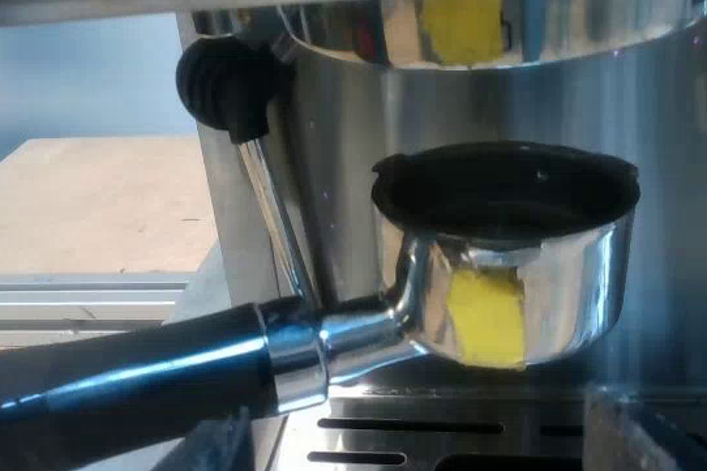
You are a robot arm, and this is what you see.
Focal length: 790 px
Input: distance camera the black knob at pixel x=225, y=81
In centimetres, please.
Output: 22.9 centimetres
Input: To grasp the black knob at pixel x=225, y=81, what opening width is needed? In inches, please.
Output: 1.1 inches
